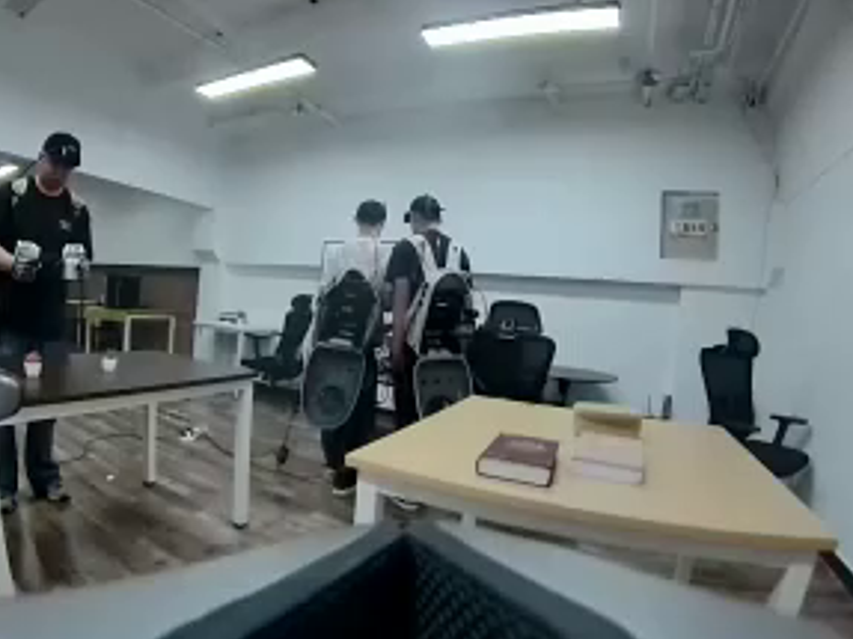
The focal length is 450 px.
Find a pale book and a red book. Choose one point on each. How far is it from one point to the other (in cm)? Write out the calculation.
Pale book: at (604, 447), depth ≈ 103.9 cm
Red book: at (515, 462), depth ≈ 89.2 cm
Gap across the image ≈ 26.6 cm
Depth gap = 103.9 − 89.2 = 14.7 cm
Total distance = √(gap across the image² + depth gap²) = √(26.6² + 14.7²) = 30.4 cm
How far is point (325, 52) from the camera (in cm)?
360.5
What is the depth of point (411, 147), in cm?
422.9
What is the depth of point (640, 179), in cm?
336.5
